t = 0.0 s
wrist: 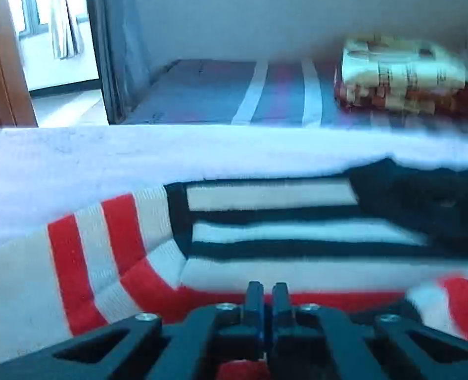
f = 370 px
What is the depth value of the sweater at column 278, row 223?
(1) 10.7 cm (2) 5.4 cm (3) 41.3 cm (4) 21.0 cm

4

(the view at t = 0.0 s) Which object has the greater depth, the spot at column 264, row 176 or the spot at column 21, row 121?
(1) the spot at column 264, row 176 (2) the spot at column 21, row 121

2

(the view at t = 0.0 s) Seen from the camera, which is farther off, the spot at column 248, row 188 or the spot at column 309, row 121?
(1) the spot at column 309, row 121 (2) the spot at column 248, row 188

1

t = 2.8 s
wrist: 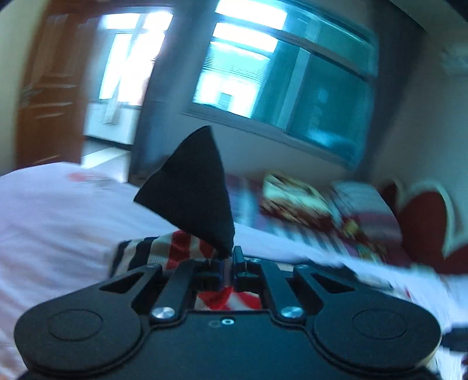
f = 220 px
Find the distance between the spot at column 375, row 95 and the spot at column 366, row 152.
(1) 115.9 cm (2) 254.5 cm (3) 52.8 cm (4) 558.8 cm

3

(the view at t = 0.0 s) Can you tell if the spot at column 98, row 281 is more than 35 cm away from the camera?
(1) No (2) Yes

1

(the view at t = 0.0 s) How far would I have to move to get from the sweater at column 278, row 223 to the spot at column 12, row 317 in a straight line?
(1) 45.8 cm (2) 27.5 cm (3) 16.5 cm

3

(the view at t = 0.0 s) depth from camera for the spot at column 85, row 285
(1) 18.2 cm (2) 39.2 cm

1

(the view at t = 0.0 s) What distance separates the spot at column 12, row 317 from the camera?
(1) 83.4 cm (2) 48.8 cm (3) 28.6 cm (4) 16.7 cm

4

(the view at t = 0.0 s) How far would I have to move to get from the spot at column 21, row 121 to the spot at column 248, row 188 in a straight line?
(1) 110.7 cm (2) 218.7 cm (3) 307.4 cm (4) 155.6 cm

2

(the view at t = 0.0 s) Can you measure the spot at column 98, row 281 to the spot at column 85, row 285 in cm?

0.8 cm

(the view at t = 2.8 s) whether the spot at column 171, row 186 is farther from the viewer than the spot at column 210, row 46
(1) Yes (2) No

2

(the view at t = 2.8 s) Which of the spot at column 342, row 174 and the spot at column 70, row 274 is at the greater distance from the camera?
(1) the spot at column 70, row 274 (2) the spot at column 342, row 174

2

